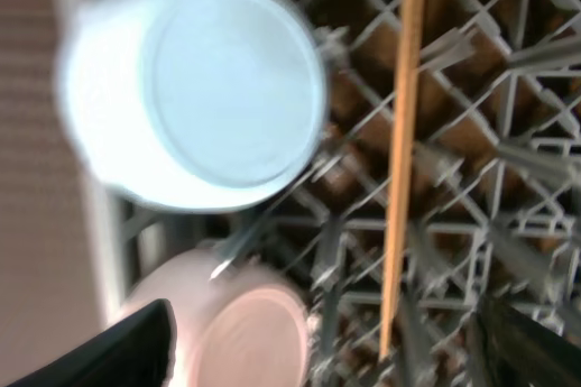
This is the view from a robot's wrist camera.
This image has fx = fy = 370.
Operator: Is my end effector aligned on the white bowl located at [192, 91] inside 4 centimeters? Answer yes or no.
Robot: No
Operator: How far ahead of the fingertips, in the direction they point, is the white bowl located at [192, 91]?
Robot: Approx. 7 centimeters
